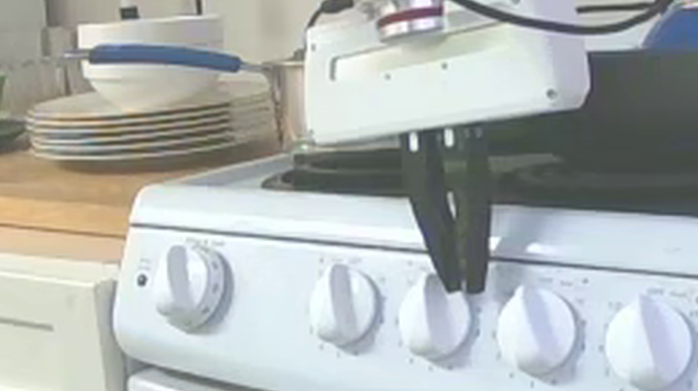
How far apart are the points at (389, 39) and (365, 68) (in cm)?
2.9
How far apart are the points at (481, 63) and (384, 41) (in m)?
0.076
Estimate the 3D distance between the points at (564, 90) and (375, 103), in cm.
13.5
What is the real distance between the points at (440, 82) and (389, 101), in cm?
4.2
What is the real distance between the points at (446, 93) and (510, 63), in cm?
5.0
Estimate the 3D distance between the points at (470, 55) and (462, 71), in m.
0.011
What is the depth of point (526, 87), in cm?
59.3
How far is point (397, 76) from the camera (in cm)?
65.2
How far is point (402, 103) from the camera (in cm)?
64.9
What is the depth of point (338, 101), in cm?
68.3
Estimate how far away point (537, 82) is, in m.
0.588
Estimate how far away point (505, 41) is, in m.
0.602
